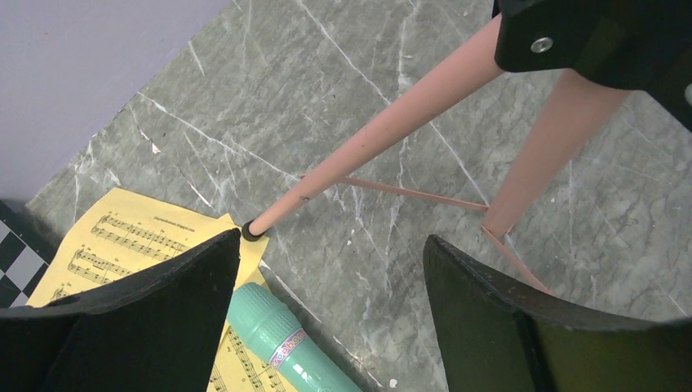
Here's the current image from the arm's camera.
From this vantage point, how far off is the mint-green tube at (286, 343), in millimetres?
275 millimetres from the camera.

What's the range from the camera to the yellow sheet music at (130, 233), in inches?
About 14.2 inches.

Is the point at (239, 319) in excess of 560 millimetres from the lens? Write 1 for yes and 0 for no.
0

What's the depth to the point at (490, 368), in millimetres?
Looks like 81 millimetres.

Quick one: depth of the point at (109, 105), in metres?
0.436 metres.

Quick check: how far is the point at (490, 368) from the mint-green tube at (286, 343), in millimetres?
Around 223 millimetres, point to point.

